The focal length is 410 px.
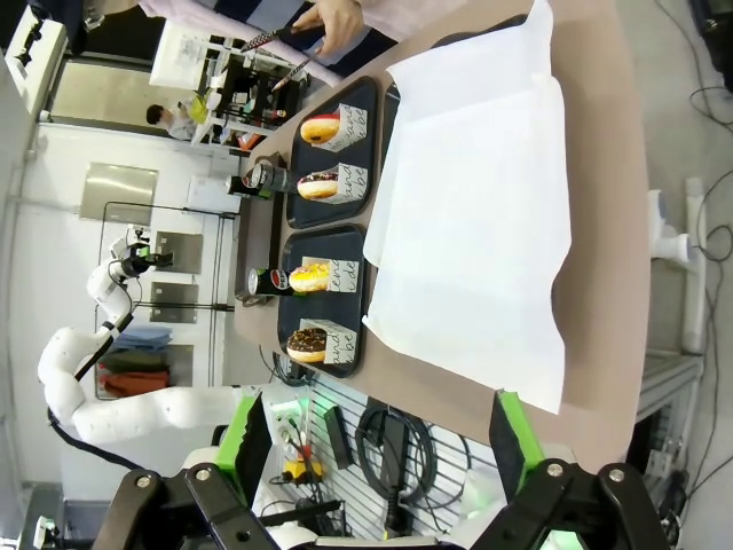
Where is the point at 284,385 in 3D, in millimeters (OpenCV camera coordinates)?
(-248, 306, 1201)

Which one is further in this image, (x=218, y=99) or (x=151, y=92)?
(x=151, y=92)

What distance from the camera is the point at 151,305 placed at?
3333 mm

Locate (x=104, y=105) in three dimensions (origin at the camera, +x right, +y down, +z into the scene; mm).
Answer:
(-2516, -1697, 3158)

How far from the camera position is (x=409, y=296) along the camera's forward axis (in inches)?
21.43

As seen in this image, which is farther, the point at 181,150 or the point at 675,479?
the point at 181,150

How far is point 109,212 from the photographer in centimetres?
322.3

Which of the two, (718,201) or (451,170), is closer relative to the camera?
(451,170)

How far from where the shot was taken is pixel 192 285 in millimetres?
3560

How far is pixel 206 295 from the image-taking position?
361.8cm

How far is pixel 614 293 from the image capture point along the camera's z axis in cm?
33.7

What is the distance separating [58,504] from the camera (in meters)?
2.627

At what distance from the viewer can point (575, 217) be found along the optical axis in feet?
1.226

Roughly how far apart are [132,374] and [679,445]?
3.658 m

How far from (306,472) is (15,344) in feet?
11.271

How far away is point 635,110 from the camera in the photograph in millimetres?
315

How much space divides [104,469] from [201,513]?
13.984ft

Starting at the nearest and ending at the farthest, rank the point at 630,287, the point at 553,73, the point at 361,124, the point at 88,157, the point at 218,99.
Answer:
the point at 630,287 → the point at 553,73 → the point at 361,124 → the point at 218,99 → the point at 88,157

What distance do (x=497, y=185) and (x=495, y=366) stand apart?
0.643 feet

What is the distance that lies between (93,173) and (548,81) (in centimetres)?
395.0

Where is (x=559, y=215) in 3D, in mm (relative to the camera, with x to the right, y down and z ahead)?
(172, -60, 342)

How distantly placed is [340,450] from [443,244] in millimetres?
673

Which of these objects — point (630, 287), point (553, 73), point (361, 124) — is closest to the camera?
point (630, 287)
